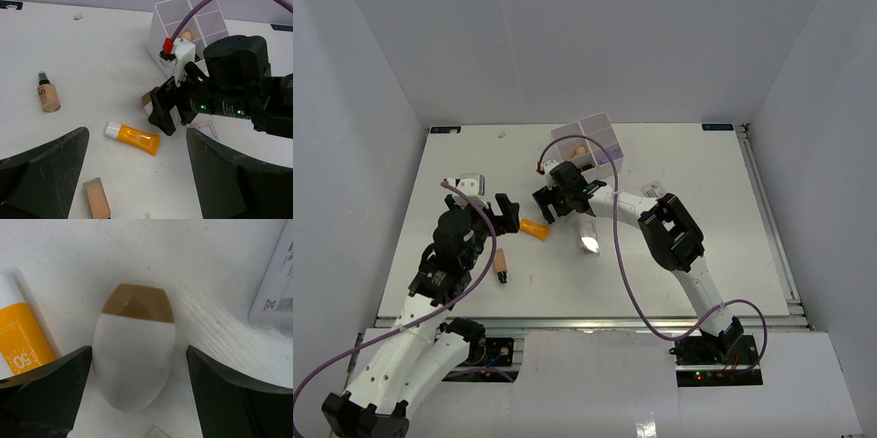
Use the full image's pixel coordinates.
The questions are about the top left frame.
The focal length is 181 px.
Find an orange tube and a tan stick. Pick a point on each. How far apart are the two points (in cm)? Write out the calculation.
Orange tube: at (133, 138), depth ≈ 37.7 cm
Tan stick: at (96, 198), depth ≈ 30.6 cm
Offset across the image ≈ 11.0 cm
Depth offset = 37.7 - 30.6 = 7.1 cm
Distance = √(offset across the image² + depth offset²) = √(11.0² + 7.1²) = 13.1 cm
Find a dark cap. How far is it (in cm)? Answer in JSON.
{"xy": [44, 82], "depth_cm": 38.4}
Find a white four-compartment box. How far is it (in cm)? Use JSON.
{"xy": [208, 21], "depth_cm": 48.7}
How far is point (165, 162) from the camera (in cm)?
38.6
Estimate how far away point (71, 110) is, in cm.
40.0
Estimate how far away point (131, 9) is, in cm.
58.4
